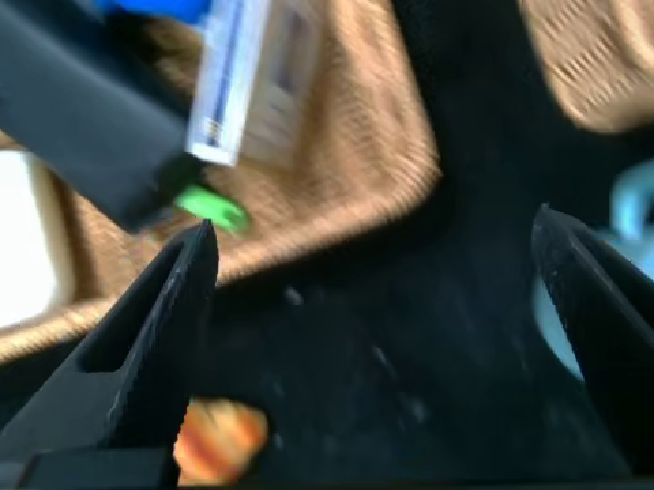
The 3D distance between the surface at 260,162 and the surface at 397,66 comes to 7 cm.
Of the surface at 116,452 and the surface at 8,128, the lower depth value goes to the surface at 116,452.
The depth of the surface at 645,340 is 7 cm.
